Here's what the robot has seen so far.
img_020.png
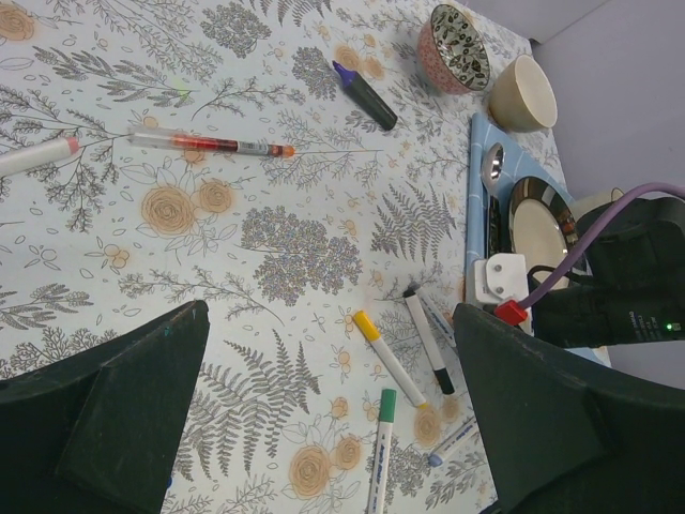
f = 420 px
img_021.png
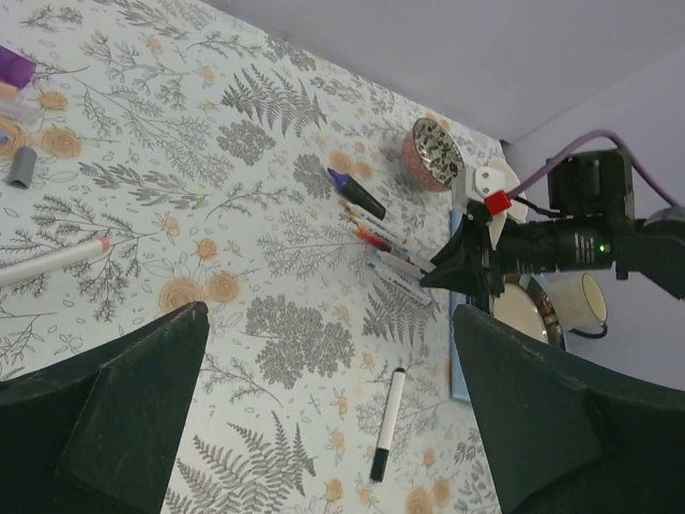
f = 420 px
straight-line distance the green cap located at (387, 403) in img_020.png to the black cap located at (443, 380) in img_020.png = 3.3 inches
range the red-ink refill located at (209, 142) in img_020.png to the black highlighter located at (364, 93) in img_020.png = 8.0 inches
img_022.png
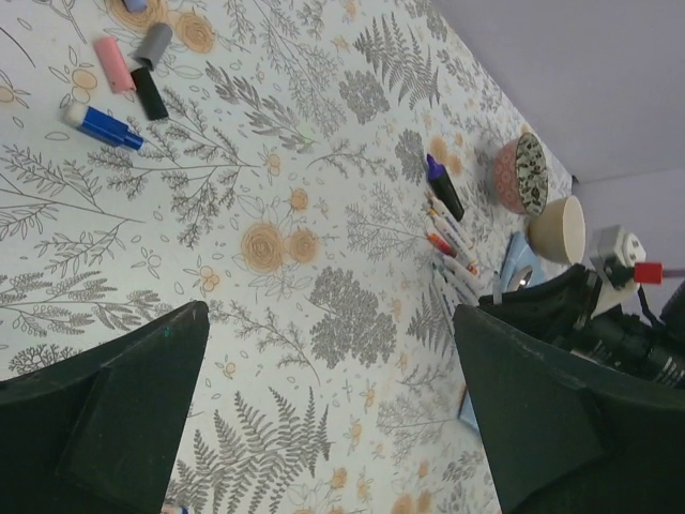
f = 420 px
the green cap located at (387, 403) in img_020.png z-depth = 15.7 inches
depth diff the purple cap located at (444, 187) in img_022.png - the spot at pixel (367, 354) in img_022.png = 3.3 inches
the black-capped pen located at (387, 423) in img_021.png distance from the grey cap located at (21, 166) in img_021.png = 15.9 inches
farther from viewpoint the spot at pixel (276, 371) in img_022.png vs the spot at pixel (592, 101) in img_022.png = the spot at pixel (592, 101) in img_022.png
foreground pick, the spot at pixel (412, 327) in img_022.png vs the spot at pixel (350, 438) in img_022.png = the spot at pixel (350, 438) in img_022.png
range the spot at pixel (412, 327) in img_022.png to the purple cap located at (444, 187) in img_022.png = 6.6 inches
